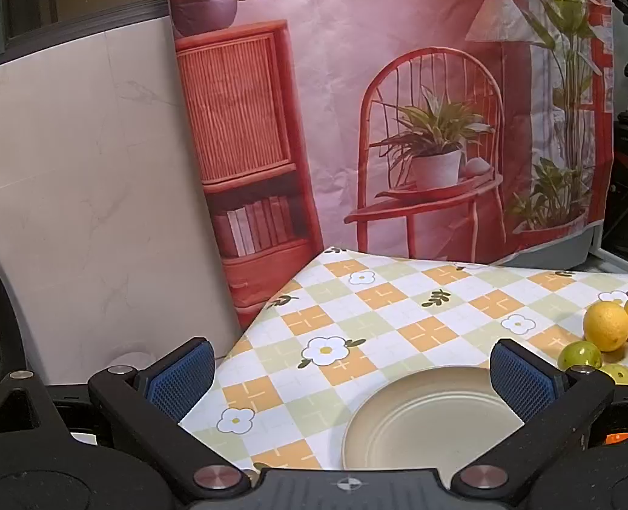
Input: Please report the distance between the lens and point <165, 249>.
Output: 119.0 cm or so.
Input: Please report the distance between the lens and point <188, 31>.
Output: 74.6 cm or so.
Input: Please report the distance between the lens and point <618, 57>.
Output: 119.1 cm or so.
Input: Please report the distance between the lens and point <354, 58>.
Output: 87.5 cm or so.
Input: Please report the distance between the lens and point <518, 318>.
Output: 53.3 cm or so.
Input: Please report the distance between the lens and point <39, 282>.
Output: 109.7 cm or so.
